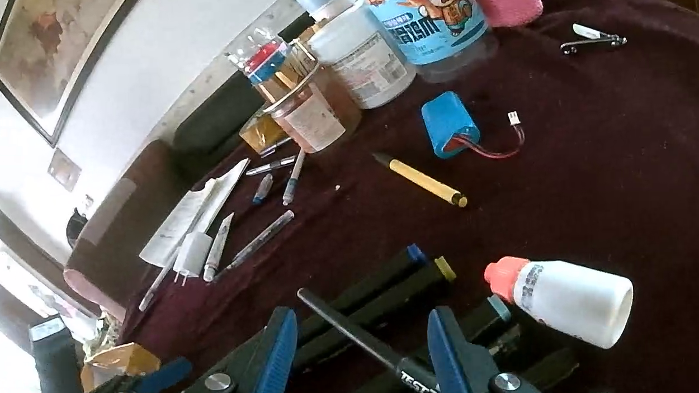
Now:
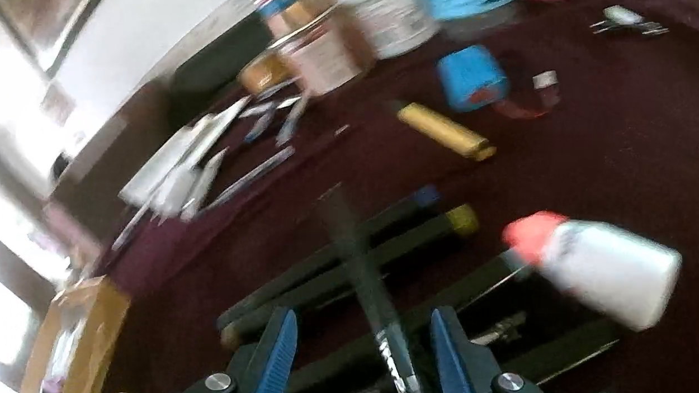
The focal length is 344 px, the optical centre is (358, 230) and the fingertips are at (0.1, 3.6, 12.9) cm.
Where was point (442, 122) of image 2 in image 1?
[425, 173]
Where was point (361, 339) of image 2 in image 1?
[369, 381]
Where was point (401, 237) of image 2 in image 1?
[397, 289]
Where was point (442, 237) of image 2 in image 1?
[435, 283]
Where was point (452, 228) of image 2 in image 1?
[442, 274]
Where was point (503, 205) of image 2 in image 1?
[483, 249]
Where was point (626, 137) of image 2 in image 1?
[595, 163]
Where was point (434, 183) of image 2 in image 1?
[423, 234]
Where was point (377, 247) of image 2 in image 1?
[378, 299]
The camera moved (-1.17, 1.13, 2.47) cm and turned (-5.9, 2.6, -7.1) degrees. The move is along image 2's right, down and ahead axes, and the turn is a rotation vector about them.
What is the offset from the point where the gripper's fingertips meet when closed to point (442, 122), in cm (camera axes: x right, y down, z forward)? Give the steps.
Same point in image 1: (425, 173)
Lens distortion: too large to triangulate
Estimated depth ~ 20.8 cm
Right of the camera ~ 5.4 cm
Down from the camera ~ -6.9 cm
Offset = (right, down, depth) - fingertips = (5.4, -6.9, 20.8) - (0.1, 3.6, 12.9) = (5.3, -10.5, 7.9) cm
Between the fingers? no
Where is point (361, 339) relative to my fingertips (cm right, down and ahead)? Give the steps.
Same point in image 1: (369, 381)
Lens distortion: too large to triangulate
Estimated depth ~ 13.5 cm
Right of the camera = (x - centre x) * depth / focal length = (361 - 358) * 13.5 / 344 = 0.1 cm
Down from the camera = (y - centre y) * depth / focal length = (339 - 230) * 13.5 / 344 = 4.3 cm
Offset = (right, down, depth) - fingertips = (0.1, 4.3, 13.5) - (0.1, 3.6, 12.9) = (0.0, 0.7, 0.6) cm
Between the fingers? yes
